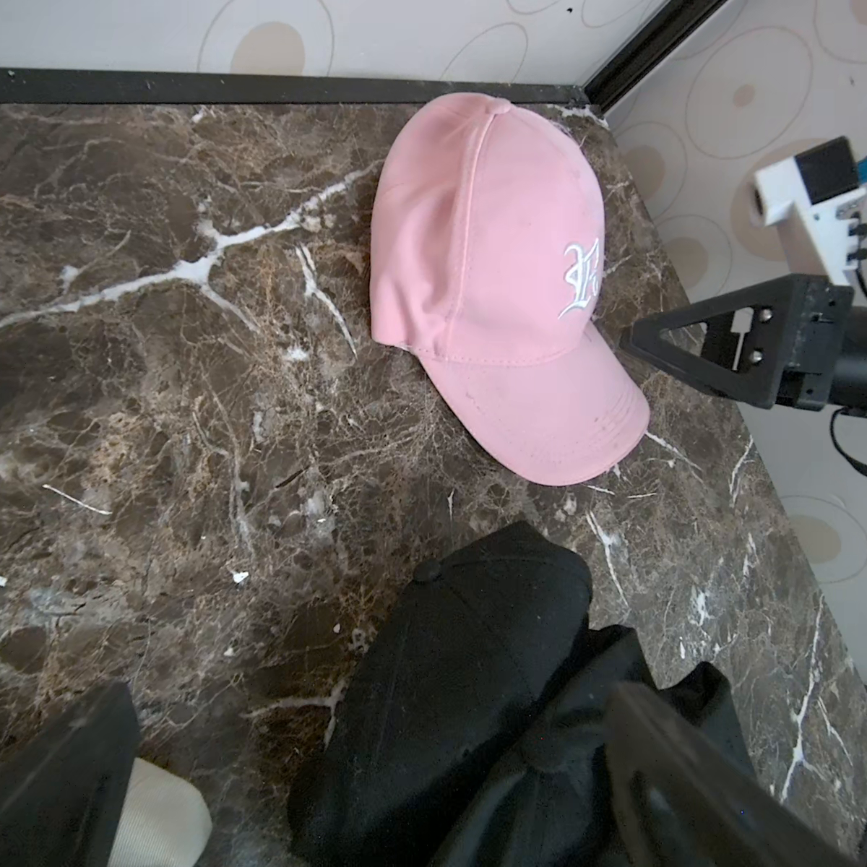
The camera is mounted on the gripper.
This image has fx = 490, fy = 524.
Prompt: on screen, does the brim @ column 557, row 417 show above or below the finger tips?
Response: Above

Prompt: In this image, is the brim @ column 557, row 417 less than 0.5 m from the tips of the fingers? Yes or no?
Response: Yes

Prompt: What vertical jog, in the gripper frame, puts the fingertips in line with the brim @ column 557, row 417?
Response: 0.052 m down

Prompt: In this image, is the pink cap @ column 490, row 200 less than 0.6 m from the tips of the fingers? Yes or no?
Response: Yes

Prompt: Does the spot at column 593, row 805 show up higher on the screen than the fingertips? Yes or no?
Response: No

